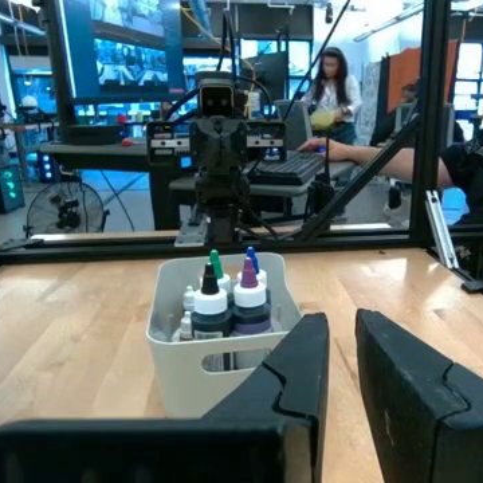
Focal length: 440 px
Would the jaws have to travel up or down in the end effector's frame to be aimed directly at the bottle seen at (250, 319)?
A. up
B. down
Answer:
B. down
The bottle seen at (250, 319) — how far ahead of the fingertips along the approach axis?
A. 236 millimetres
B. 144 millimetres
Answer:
A. 236 millimetres
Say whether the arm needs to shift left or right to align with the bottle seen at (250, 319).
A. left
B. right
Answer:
A. left
